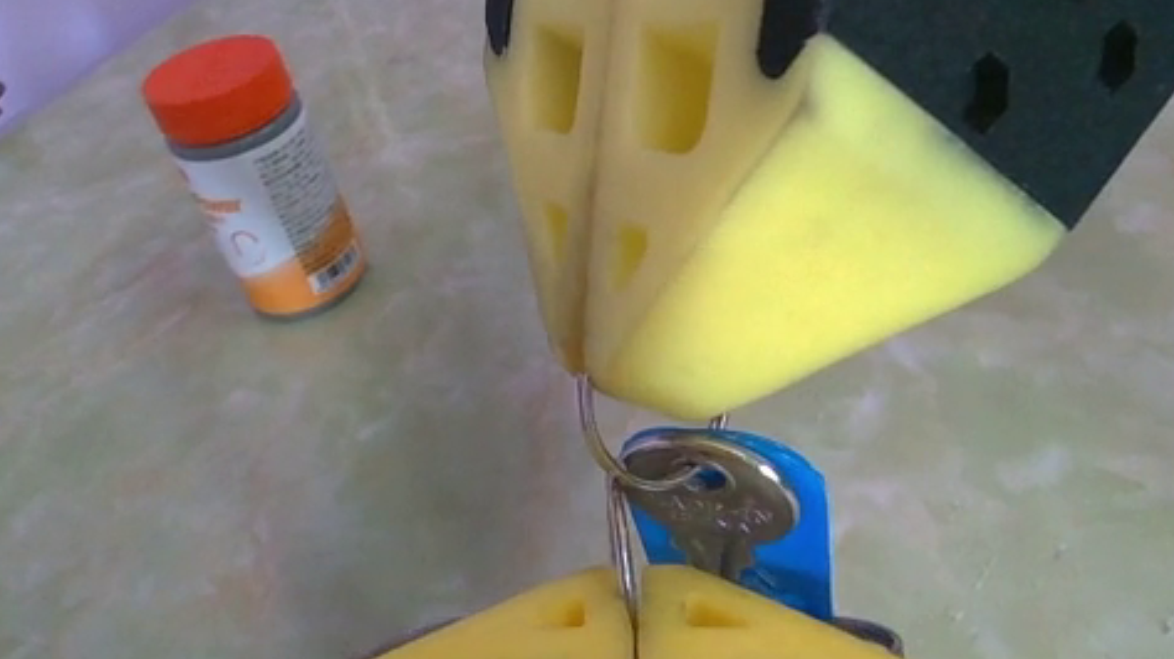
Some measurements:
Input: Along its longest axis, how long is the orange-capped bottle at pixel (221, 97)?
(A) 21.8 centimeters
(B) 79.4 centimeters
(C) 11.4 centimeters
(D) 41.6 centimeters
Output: (C) 11.4 centimeters
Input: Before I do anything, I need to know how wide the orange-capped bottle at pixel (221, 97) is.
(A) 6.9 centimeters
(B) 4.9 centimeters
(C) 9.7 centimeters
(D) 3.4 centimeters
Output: (B) 4.9 centimeters
